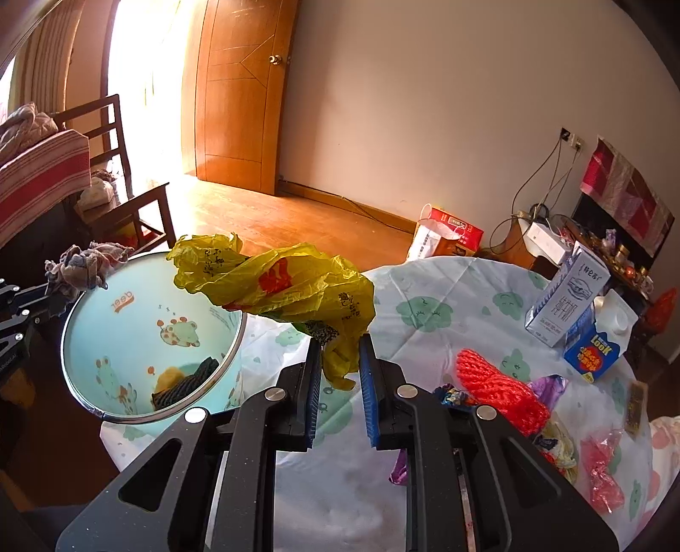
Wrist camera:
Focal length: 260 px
**is the camera less than 40 cm away from the white cloud-print cloth @ (446, 297)
Write 1 for yes and 0 for no.**
1

**Say the depth of the bin @ (128, 314). Round it.**
28 cm

**Farther one, the spot at pixel (268, 129) or the crumpled yellow plastic bag @ (281, 285)?**
The spot at pixel (268, 129)

**How far is the spot at pixel (344, 173) from where the picture was taken? Round it.**
163 cm

**The spot at pixel (429, 288) and the spot at pixel (286, 226): which is further from the camera?**
The spot at pixel (286, 226)

**What's the distance between the bin @ (128, 314) and the white cloud-print cloth @ (446, 297)? Round it.**
42 cm

